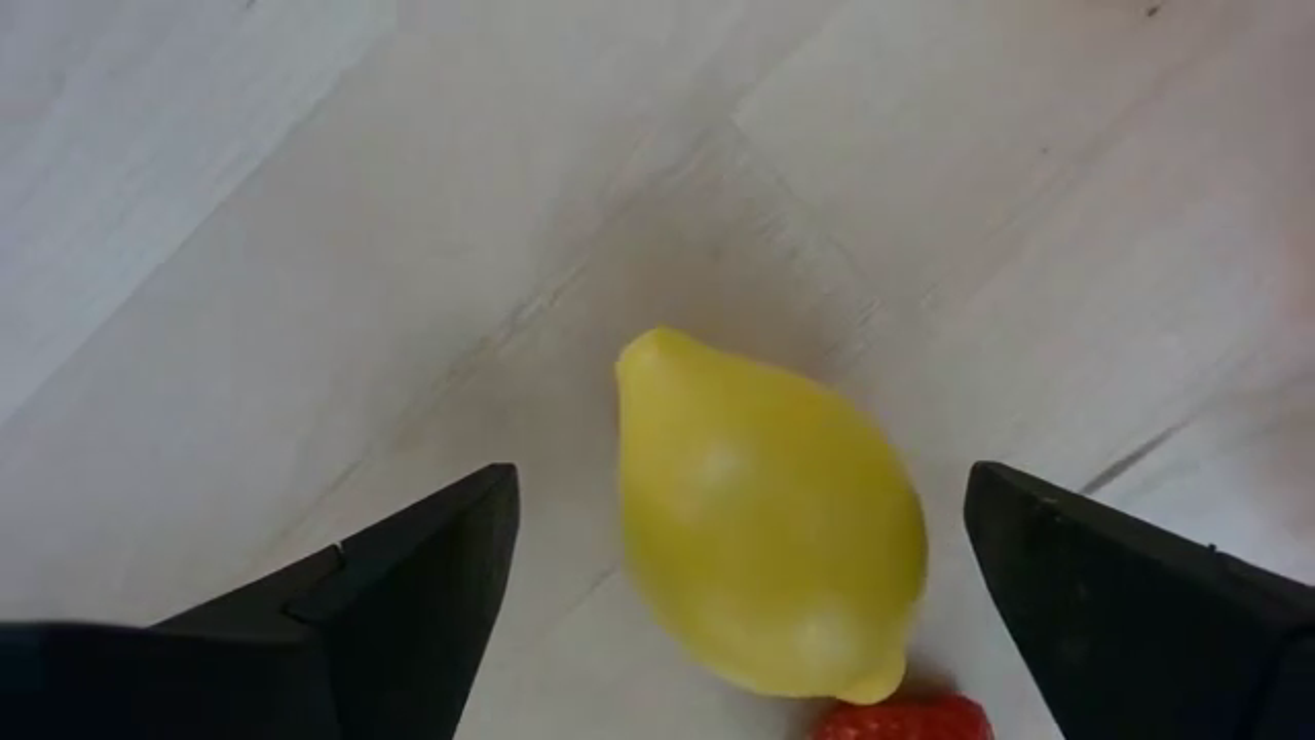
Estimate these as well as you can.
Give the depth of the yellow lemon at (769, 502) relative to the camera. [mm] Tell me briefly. The z-distance from the camera to the yellow lemon at (769, 502) is 83 mm.
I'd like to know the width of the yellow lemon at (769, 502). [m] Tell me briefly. Width-wise, the yellow lemon at (769, 502) comes in at 0.041 m.
